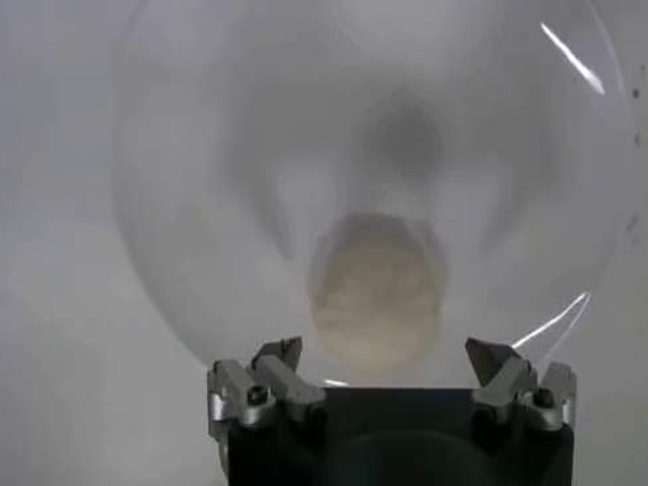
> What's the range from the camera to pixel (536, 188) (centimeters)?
Approximately 27.7 cm.
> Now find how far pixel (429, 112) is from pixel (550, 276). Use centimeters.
Looks like 14.0 cm.
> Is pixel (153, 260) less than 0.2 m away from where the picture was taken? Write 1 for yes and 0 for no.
0
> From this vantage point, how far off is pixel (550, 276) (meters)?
It's 0.286 m away.
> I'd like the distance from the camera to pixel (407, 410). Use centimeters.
15.1 cm or so.
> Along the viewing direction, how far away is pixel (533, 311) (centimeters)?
Approximately 29.0 cm.
